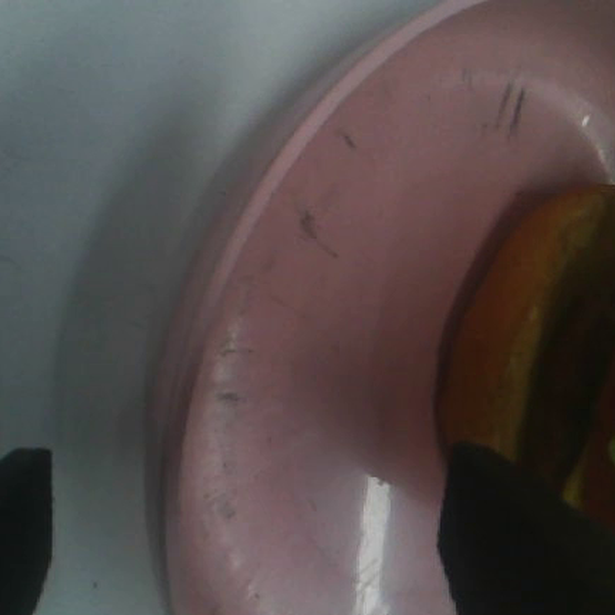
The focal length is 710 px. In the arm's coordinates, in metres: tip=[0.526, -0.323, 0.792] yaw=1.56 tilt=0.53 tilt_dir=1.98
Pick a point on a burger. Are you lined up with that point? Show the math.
Burger: pixel (568, 357)
Spot straight below the gripper: (197, 459)
Error right in the image ~ 0.086 m
Error up in the image ~ 0.016 m
Image right, in the arm's axes = (cos(yaw), sin(yaw)) = (cos(1.56), sin(1.56)) = (0.011, 1.000)
Image up, in the arm's axes = (-sin(yaw), cos(yaw)) = (-1.000, 0.011)
Move = error right * image right + error up * image up = 0.086 * (0.011, 1.000) + 0.016 * (-1.000, 0.011) = (-0.015, 0.086) m
New position = tip + move = (0.526, -0.323) + (-0.015, 0.086) = (0.511, -0.237) m
Length of the move = sqrt((-0.015)**2 + 0.086**2) = 0.087 m
Lined up (within 0.02 m)? 0.087 >= 0.02, so no
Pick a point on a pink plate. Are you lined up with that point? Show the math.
Pink plate: pixel (320, 470)
Spot straight below the gripper: (197, 459)
Error right in the image ~ 0.030 m
Error up in the image ~ -0.008 m
Image right, in the arm's axes = (cos(yaw), sin(yaw)) = (cos(1.56), sin(1.56)) = (0.011, 1.000)
Image up, in the arm's axes = (-sin(yaw), cos(yaw)) = (-1.000, 0.011)
Move = error right * image right + error up * image up = 0.030 * (0.011, 1.000) + (-0.008) * (-1.000, 0.011) = (0.008, 0.030) m
New position = tip + move = (0.526, -0.323) + (0.008, 0.030) = (0.534, -0.293) m
Length of the move = sqrt(0.008**2 + 0.030**2) = 0.031 m
Lined up (within 0.02 m)? 0.031 >= 0.02, so no
